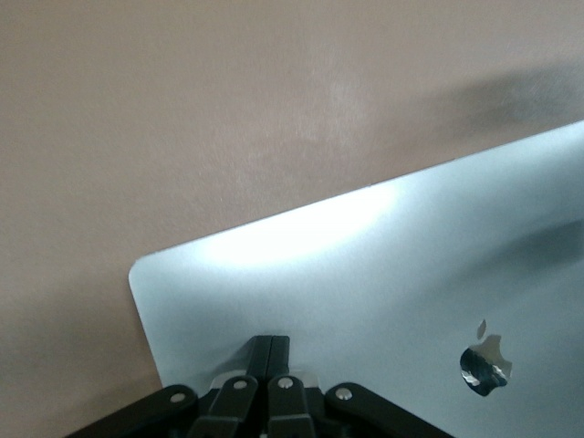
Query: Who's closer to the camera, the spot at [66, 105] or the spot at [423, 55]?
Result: The spot at [66, 105].
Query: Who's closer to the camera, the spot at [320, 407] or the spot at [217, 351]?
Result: The spot at [320, 407].
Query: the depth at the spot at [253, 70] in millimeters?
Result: 178 mm.
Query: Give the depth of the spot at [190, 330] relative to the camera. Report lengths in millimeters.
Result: 158 mm.
